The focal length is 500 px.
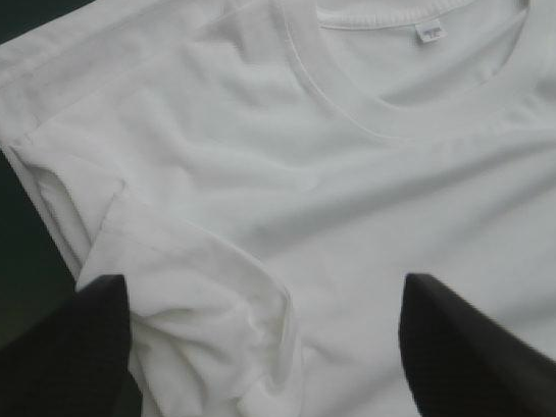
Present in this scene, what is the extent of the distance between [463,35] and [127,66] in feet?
0.675

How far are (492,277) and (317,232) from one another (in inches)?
4.17

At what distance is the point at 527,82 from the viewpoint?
1.026 feet

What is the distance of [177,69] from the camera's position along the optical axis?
294 millimetres

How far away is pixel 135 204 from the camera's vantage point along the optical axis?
0.867ft

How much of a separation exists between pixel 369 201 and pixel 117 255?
0.145m

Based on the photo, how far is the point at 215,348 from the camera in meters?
0.269

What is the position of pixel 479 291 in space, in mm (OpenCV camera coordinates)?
(118, 48, 305)

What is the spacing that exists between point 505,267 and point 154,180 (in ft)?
0.695

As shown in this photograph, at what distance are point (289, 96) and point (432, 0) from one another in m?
0.108

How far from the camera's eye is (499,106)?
310 millimetres

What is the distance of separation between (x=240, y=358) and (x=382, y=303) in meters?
0.087

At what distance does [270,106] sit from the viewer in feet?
0.977

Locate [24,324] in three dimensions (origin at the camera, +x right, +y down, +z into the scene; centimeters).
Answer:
(-14.0, 6.4, 28.3)

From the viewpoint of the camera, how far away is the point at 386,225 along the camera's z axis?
0.987ft

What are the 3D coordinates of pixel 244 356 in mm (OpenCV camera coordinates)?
(-19, 81, 285)

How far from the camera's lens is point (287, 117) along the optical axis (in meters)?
0.298

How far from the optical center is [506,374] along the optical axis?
7.9 centimetres
